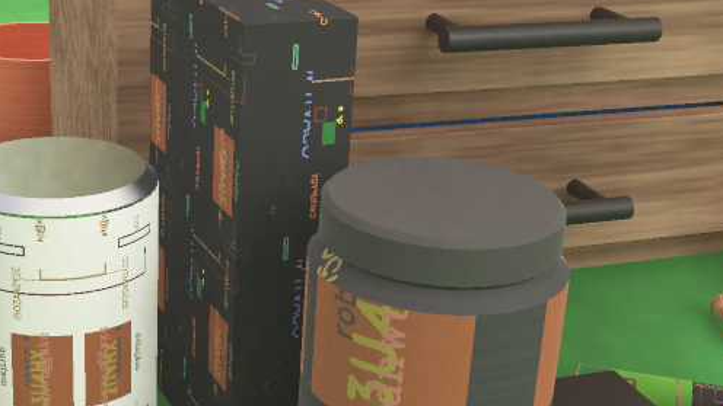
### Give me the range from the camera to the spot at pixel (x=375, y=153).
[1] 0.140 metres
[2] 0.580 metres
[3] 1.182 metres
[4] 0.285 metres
2

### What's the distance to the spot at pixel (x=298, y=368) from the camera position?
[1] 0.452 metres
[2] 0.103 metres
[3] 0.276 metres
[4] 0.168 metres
1

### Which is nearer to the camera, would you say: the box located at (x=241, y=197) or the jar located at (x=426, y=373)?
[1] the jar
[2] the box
1

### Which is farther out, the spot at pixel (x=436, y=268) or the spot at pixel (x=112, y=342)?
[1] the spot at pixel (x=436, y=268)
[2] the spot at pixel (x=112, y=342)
2

